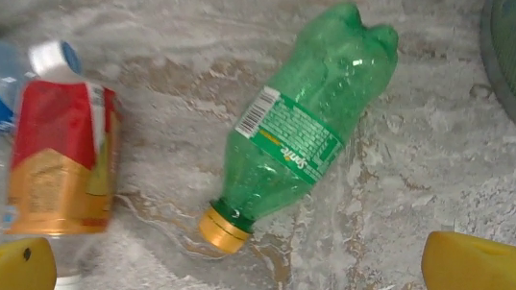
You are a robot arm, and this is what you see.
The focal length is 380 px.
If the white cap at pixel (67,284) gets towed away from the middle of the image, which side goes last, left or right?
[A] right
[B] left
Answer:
[A]
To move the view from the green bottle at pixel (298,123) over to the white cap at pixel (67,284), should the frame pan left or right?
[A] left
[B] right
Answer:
[A]
